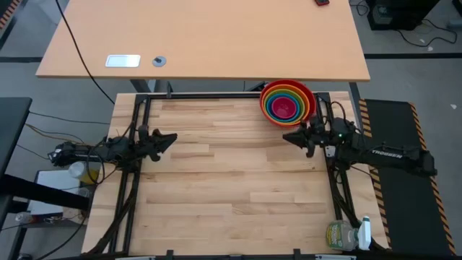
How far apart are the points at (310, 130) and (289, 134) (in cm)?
7.9
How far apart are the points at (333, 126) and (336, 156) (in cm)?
21.4
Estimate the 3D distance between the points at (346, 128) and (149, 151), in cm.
66.3
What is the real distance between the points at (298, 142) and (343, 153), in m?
0.21
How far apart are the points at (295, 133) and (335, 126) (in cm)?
15.1
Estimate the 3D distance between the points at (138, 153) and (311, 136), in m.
0.63
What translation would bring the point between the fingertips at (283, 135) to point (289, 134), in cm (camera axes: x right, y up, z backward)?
1.9, 0.3, 1.2
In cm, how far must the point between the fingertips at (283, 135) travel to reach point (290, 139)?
3.0
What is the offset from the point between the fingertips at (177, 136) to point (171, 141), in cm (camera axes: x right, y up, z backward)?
-1.7, -1.8, 2.1
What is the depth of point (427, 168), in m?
0.77
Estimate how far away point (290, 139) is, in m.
0.85
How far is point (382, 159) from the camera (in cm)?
85.4
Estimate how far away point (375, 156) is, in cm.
87.1
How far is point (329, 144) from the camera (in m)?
0.83
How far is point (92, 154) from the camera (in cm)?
85.9
